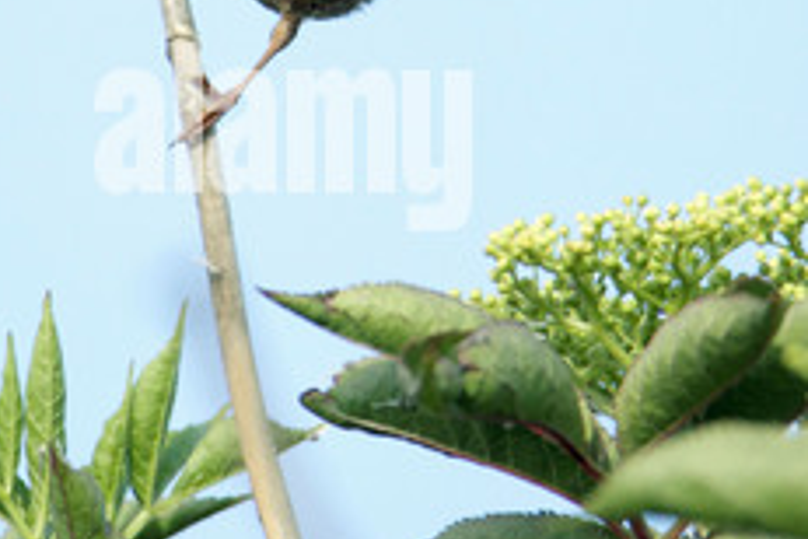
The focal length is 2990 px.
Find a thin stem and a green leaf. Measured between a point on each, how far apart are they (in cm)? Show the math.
Thin stem: at (250, 418), depth ≈ 58.6 cm
Green leaf: at (445, 425), depth ≈ 56.2 cm
Difference across the image ≈ 3.7 cm
Depth difference = 58.6 - 56.2 = 2.4 cm
Total distance = √(difference across the image² + depth difference²) = √(3.7² + 2.4²) = 4.4 cm
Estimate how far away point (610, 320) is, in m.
0.763
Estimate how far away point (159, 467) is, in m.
0.681
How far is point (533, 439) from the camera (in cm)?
56.2
